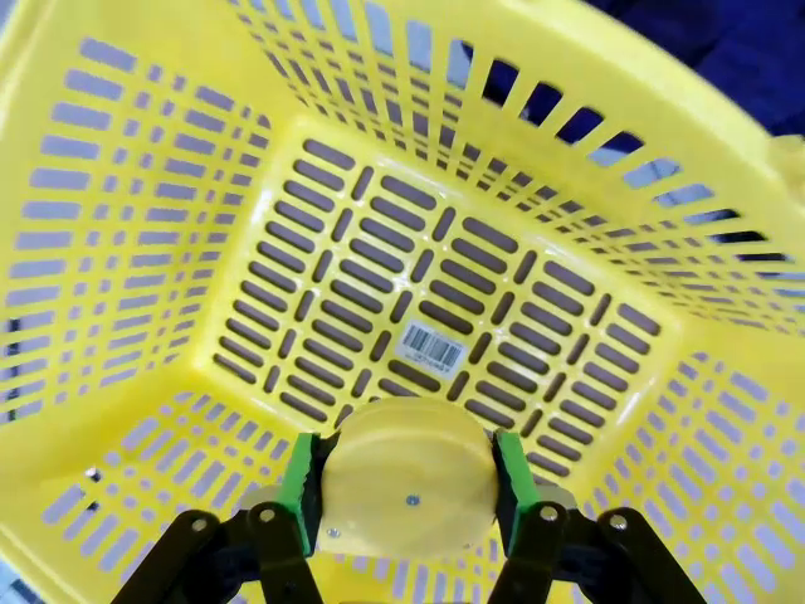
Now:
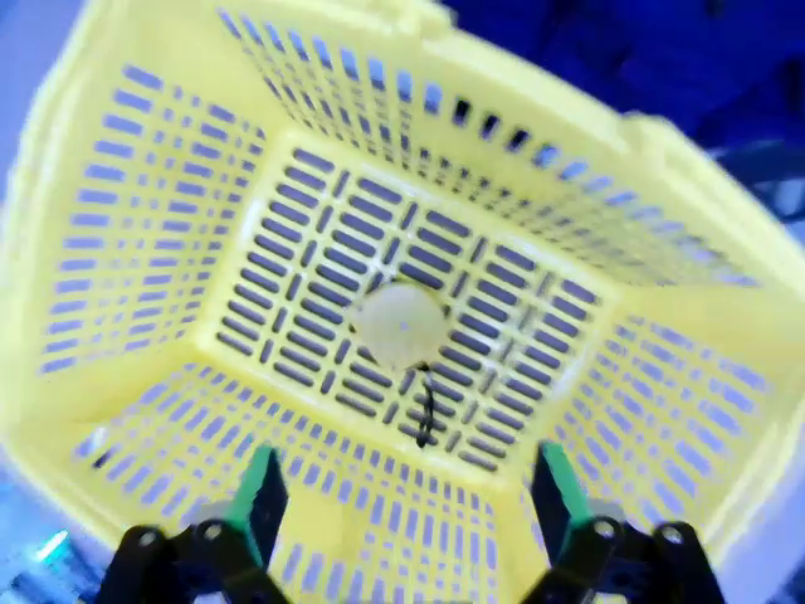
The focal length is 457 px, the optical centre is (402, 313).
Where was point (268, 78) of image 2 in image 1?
[271, 53]
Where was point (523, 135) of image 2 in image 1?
[624, 137]
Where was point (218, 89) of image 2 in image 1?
[207, 67]
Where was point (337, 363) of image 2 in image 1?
[355, 396]
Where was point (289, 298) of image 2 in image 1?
[299, 319]
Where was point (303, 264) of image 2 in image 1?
[316, 279]
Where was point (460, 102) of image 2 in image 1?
[542, 88]
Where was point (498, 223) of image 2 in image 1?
[550, 236]
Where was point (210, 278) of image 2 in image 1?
[205, 293]
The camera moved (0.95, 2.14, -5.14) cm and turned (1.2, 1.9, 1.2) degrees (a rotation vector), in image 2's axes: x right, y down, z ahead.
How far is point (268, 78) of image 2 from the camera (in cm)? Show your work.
In image 1: (271, 53)
Lens distortion: too large to triangulate
Depth by eye ≈ 21.4 cm
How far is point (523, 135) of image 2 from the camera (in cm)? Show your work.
In image 1: (624, 137)
Lens distortion: too large to triangulate
Depth by eye ≈ 16.3 cm
